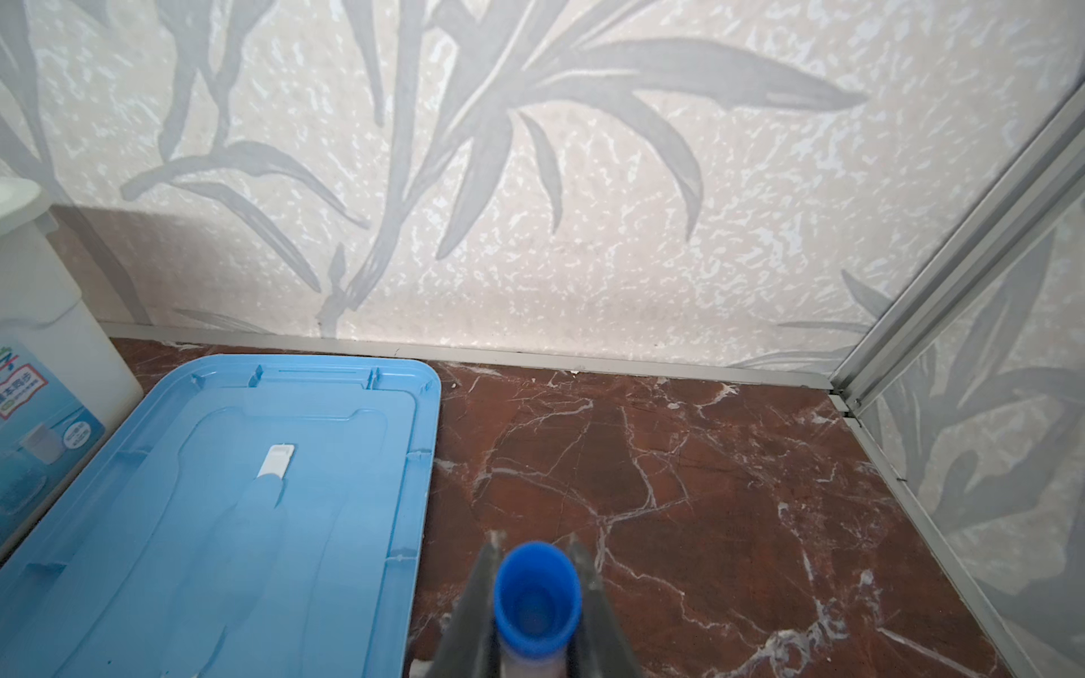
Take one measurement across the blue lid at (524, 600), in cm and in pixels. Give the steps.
Physical size ≈ 1.6 cm
Edge pixels: (494, 600), (581, 600)
Size in the image = 581 - 494 = 87 px
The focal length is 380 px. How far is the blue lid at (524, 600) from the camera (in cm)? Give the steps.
Depth = focal length · physical size / size in the image = 380 · 1.6 / 87 = 7.0 cm
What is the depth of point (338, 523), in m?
0.276
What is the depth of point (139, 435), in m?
0.305
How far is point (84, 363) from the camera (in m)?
0.279
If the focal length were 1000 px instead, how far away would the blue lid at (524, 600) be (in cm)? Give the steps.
Depth = focal length · physical size / size in the image = 1000 · 1.6 / 87 = 18.4 cm
